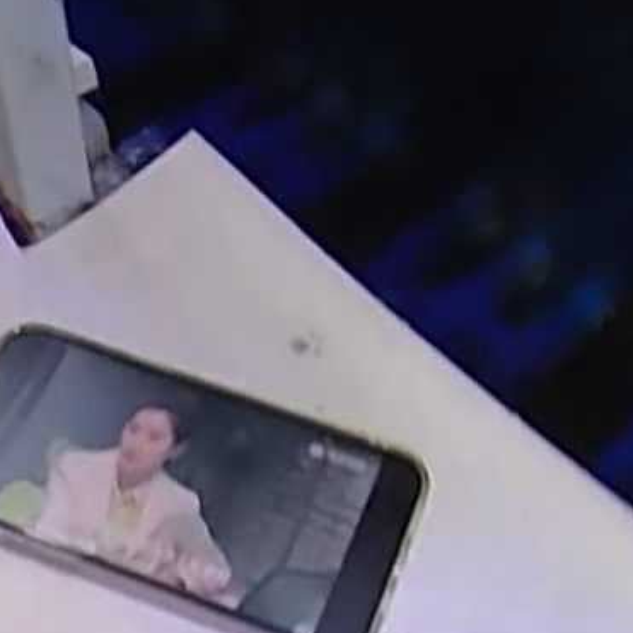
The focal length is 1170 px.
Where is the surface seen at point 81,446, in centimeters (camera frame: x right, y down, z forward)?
(-8.0, 4.4, 39.6)

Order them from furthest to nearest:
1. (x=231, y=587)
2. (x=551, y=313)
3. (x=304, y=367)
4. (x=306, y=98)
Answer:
(x=306, y=98)
(x=551, y=313)
(x=304, y=367)
(x=231, y=587)

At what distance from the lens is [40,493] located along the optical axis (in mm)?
383

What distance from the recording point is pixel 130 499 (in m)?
0.39

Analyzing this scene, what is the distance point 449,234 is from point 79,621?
0.968 ft

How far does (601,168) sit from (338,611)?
0.30m

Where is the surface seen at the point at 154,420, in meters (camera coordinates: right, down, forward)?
(-0.056, 0.036, 0.404)

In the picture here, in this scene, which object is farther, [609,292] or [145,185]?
[609,292]

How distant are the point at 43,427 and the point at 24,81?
0.12 meters

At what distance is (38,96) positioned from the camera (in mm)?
420

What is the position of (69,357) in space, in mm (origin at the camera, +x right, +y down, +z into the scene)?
(-89, 15, 418)

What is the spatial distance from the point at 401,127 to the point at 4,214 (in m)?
0.23

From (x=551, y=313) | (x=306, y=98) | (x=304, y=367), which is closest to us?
(x=304, y=367)

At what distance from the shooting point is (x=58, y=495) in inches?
15.08

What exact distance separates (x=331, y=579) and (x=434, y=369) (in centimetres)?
9.8

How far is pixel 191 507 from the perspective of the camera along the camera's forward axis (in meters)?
0.38

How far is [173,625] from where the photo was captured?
1.199 ft

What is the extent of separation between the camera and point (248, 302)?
17.52 inches

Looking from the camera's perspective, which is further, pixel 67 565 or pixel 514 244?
pixel 514 244

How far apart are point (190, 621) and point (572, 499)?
0.14 meters

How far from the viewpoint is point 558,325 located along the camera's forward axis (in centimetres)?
54.7

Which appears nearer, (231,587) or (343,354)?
(231,587)

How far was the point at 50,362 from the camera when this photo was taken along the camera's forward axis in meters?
0.42
